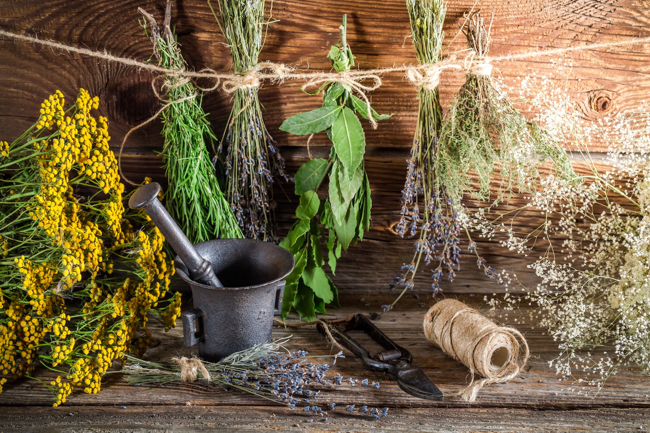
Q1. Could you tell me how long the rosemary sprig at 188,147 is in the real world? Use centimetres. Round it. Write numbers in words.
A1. thirty centimetres

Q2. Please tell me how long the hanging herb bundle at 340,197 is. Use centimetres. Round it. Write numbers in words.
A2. thirty-eight centimetres

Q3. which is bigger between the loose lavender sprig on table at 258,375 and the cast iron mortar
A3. the loose lavender sprig on table

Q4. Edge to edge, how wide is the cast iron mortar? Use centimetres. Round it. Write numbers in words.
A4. thirteen centimetres

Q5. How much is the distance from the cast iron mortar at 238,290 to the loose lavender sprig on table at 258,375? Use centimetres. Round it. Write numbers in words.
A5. ten centimetres

